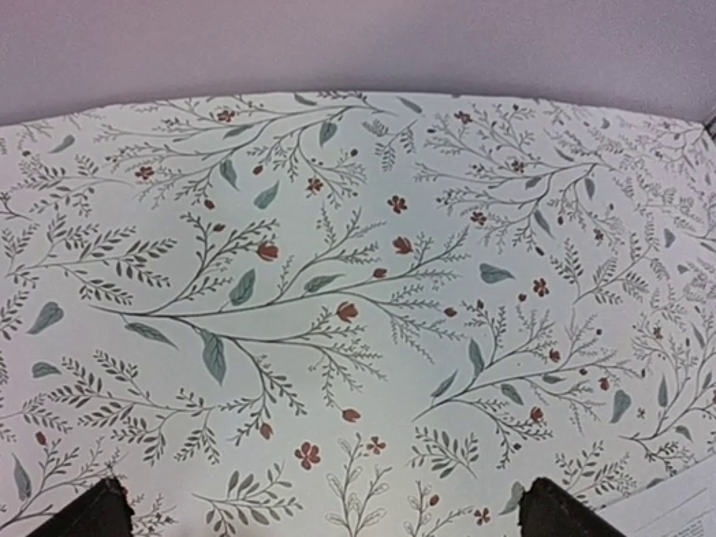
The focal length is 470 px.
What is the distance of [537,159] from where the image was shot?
45.4 centimetres

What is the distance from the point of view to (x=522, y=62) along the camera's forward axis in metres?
0.462

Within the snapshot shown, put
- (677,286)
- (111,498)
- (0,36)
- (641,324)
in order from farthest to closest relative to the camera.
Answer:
(677,286) → (641,324) → (0,36) → (111,498)

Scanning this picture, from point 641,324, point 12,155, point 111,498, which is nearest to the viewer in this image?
point 111,498

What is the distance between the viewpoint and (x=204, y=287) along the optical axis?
319 mm

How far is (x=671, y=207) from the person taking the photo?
1.571 ft

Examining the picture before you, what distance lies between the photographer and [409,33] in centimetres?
40.4

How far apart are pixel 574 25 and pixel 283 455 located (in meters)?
0.498

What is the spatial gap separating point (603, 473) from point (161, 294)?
1.203 ft

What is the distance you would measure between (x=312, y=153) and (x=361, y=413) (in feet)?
0.726

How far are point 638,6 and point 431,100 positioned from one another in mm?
277

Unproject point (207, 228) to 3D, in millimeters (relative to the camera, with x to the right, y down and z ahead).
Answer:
(-115, -30, 341)

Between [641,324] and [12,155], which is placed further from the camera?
[641,324]

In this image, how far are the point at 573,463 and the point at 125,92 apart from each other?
0.503 metres

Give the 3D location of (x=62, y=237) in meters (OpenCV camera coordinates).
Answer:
(-0.230, -0.025, 0.312)

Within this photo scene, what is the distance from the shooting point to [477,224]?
1.297 ft

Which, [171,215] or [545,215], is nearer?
[171,215]

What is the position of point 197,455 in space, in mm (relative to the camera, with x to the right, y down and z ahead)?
(-101, 119, 267)

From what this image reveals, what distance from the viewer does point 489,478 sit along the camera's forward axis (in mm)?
297

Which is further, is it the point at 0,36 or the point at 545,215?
the point at 545,215

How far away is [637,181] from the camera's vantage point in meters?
0.482

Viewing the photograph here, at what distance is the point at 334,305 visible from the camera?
334mm

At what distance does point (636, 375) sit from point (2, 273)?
539 millimetres
